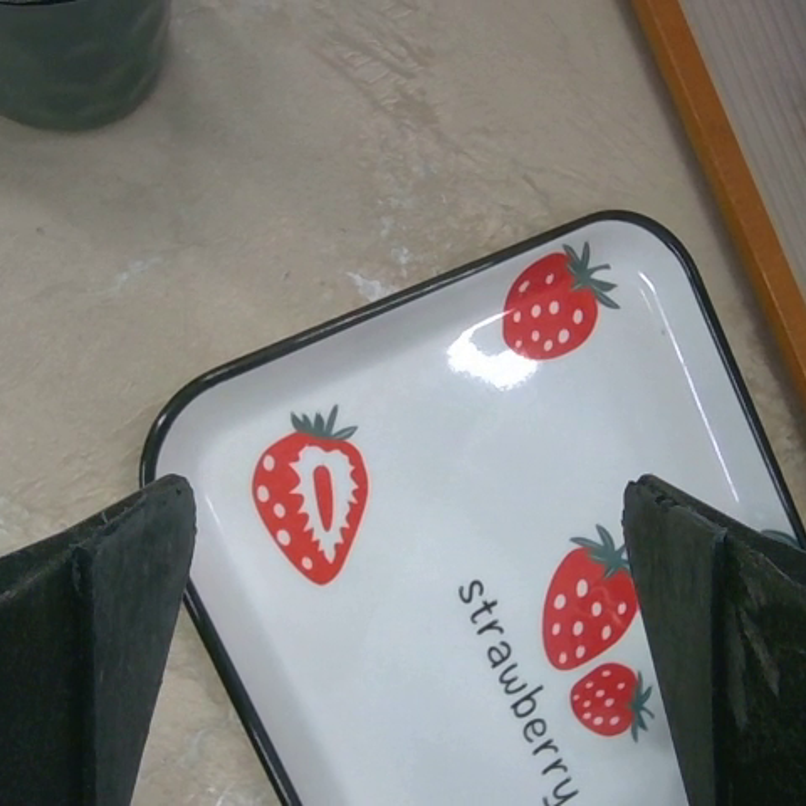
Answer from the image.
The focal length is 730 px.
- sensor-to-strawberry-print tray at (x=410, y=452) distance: 30.5 centimetres
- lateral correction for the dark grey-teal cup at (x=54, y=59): left
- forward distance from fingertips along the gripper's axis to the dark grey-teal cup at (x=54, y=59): 15.1 centimetres
